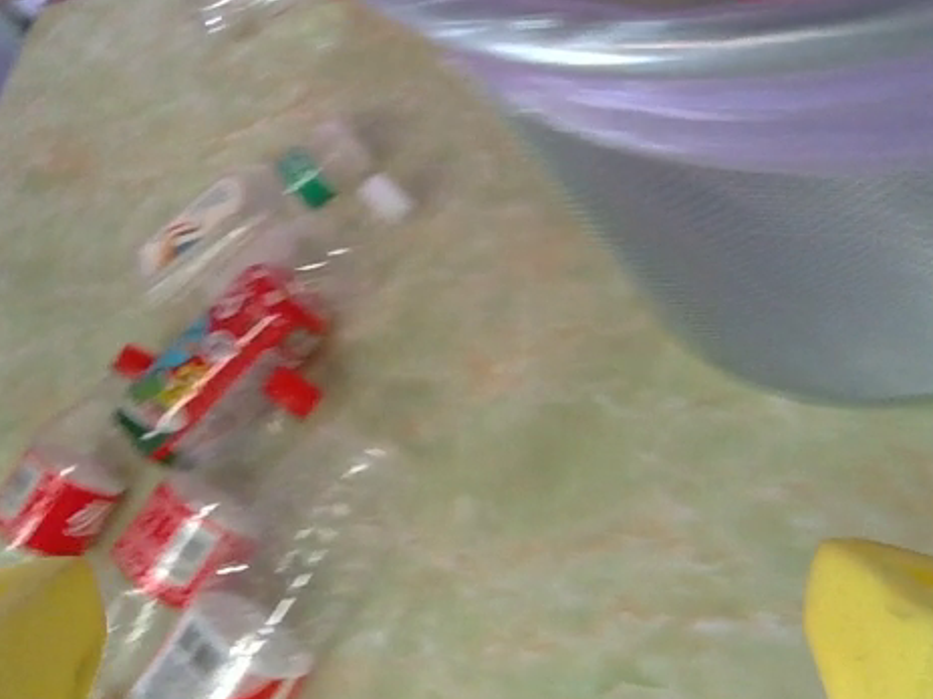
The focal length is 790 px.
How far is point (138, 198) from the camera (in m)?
0.61
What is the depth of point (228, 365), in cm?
43.1
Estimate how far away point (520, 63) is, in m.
0.13
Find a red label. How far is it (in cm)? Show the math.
Pixel: (174, 548)
Edge pixels: (149, 594), (209, 514)
Size in the image = sqrt((209 - 149)^2 + (594 - 514)^2) = 100 px
Actual size: about 4.9 cm
Depth = focal length * actual size / size in the image = 790 * 4.9 / 100 = 38.7 cm
